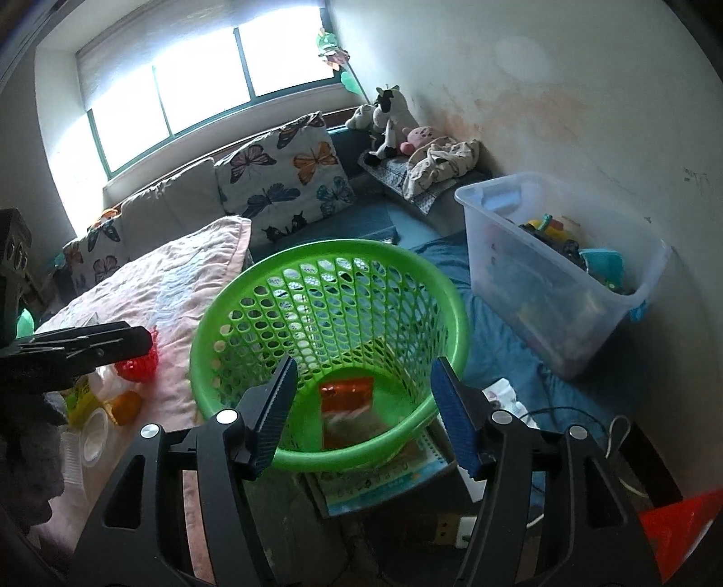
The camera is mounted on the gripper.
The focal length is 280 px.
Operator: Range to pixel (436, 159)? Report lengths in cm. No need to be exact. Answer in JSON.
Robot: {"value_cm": 80}
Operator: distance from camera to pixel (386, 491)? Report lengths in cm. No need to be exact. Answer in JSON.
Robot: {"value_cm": 32}
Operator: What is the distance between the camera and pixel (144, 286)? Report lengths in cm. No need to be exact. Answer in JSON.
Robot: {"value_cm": 42}
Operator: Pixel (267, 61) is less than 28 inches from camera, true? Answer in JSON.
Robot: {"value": false}
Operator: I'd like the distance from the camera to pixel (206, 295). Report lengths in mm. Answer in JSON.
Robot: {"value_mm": 337}
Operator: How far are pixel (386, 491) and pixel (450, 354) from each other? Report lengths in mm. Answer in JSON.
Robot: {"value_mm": 254}
